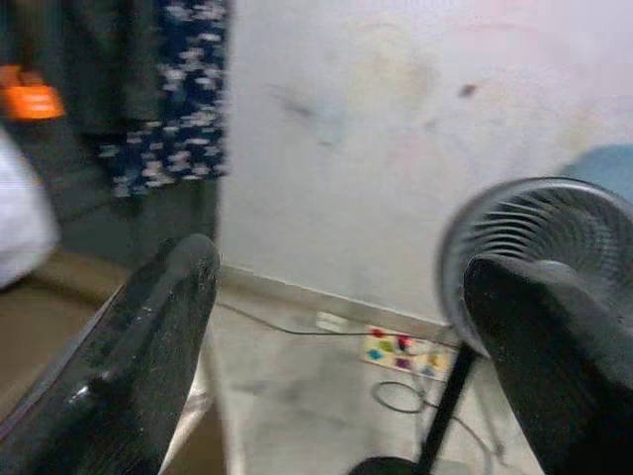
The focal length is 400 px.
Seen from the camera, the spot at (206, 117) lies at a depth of 101.1 centimetres.
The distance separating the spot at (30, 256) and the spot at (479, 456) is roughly 106.8 centimetres.
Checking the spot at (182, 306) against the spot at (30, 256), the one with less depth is the spot at (182, 306).
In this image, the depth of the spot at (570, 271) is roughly 48.9 centimetres.
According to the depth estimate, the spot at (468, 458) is 98.1 centimetres from the camera.
